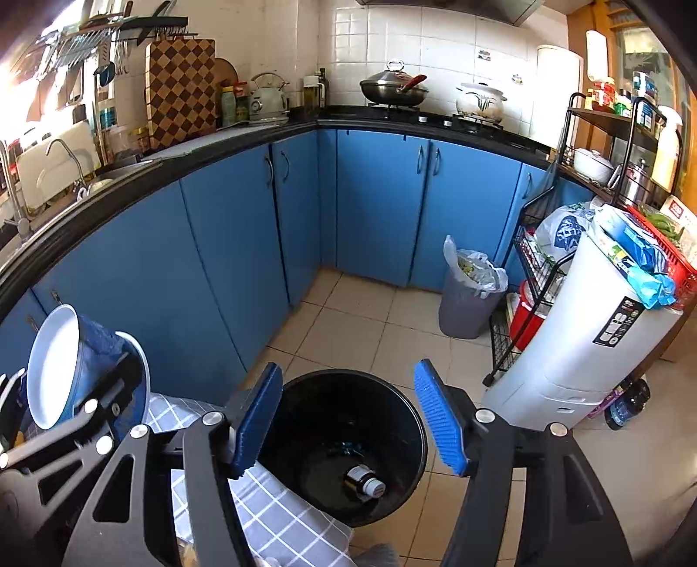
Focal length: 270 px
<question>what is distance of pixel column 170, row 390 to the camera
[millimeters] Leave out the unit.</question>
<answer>532</answer>
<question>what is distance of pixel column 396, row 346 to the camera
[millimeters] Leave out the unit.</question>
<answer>1082</answer>
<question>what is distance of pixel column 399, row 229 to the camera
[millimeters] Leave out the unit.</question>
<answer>1132</answer>
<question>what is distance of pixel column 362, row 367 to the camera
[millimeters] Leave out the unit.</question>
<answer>1001</answer>
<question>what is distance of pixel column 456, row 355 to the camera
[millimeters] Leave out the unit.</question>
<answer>1039</answer>
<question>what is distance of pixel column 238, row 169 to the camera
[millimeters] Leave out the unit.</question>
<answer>609</answer>
